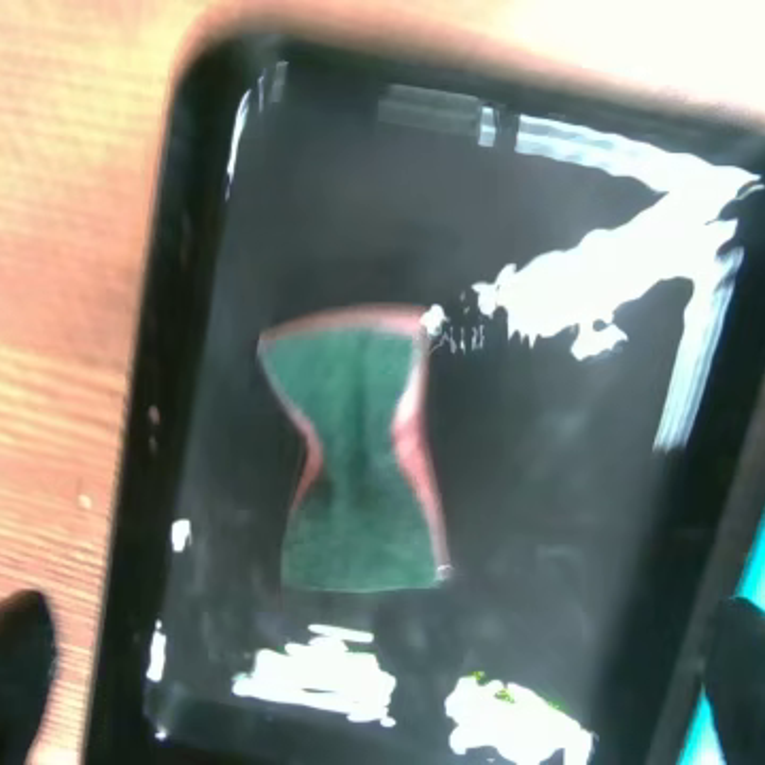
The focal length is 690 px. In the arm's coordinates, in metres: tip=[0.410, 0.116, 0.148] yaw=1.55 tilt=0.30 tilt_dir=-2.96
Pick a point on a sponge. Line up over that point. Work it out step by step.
Sponge: pixel (343, 358)
Going straight down, the gripper lands at: (402, 431)
Error right in the image ≈ -0.017 m
Error up in the image ≈ 0.023 m
Image right, in the arm's axes = (cos(yaw), sin(yaw)) = (cos(1.55), sin(1.55)) = (0.021, 1.000)
Image up, in the arm's axes = (-sin(yaw), cos(yaw)) = (-1.000, 0.021)
Move = error right × image right + error up × image up = -0.017 × (0.021, 1.000) + 0.023 × (-1.000, 0.021) = (-0.023, -0.017) m
Goal = tip + move = (0.410, 0.116) + (-0.023, -0.017) = (0.387, 0.099) m
Length of the move = √((-0.023)² + (-0.017)²) = 0.029 m
Lined up before the move (within 0.02 m)? 0.029 ≥ 0.02, so no
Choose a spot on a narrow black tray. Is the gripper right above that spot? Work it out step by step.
Narrow black tray: pixel (375, 177)
Going straight down, the gripper lands at: (402, 431)
Error right in the image ≈ -0.011 m
Error up in the image ≈ 0.080 m
Image right, in the arm's axes = (cos(yaw), sin(yaw)) = (cos(1.55), sin(1.55)) = (0.021, 1.000)
Image up, in the arm's axes = (-sin(yaw), cos(yaw)) = (-1.000, 0.021)
Move = error right × image right + error up × image up = -0.011 × (0.021, 1.000) + 0.080 × (-1.000, 0.021) = (-0.080, -0.009) m
Goal = tip + move = (0.410, 0.116) + (-0.080, -0.009) = (0.330, 0.107) m
Length of the move = √((-0.080)² + (-0.009)²) = 0.081 m
Lined up (within 0.02 m)? 0.081 ≥ 0.02, so no
